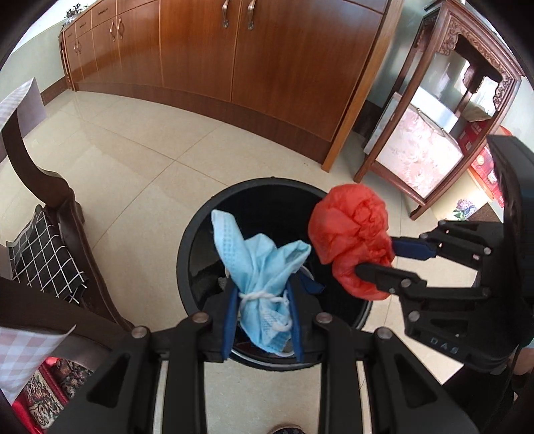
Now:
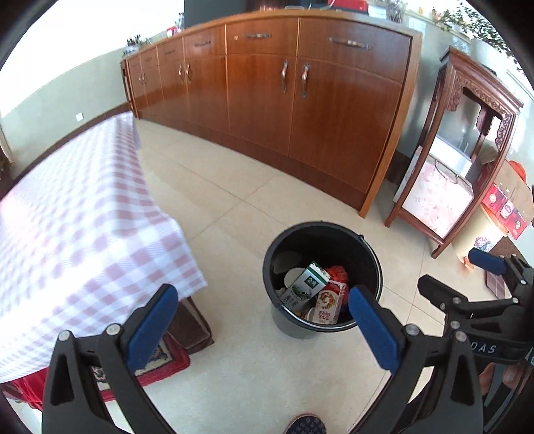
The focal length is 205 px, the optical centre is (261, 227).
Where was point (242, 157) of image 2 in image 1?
[178, 111]
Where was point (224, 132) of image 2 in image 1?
[158, 86]
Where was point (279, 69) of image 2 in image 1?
[220, 2]
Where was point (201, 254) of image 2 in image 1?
[127, 237]
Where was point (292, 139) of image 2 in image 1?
[235, 81]
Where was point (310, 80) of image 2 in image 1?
[258, 11]
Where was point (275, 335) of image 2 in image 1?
hidden
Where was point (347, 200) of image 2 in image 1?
[306, 151]
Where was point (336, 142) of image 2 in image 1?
[291, 81]
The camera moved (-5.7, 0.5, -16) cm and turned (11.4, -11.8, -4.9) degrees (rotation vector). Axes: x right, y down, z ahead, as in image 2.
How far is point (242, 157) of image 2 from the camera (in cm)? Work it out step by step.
Same point in image 1: (178, 111)
Lens distortion: too large to triangulate
Depth by eye ~ 108.0 cm
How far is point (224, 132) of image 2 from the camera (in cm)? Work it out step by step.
Same point in image 1: (158, 86)
Lens distortion: too large to triangulate
Depth by eye ~ 105.5 cm
